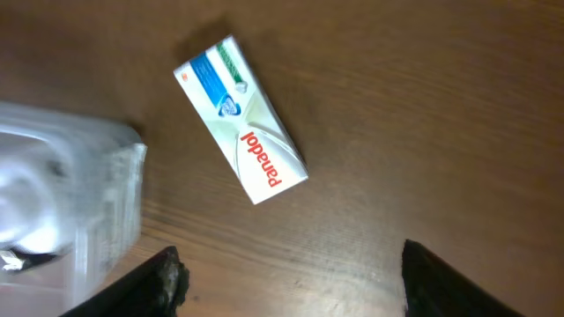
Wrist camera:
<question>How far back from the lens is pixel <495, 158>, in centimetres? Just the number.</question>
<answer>25.2</answer>
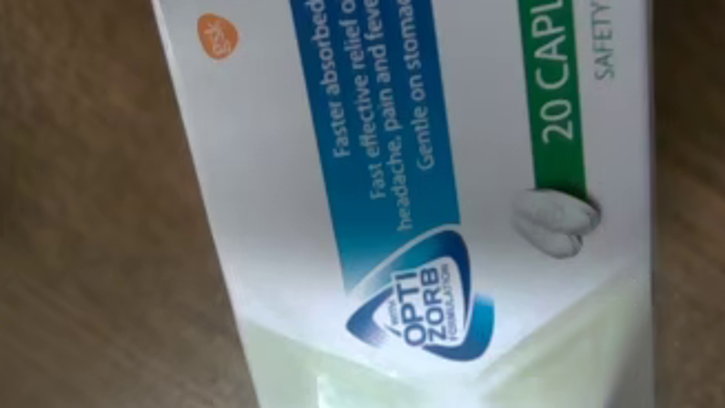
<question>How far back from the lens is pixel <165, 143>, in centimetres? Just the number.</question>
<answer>10.6</answer>
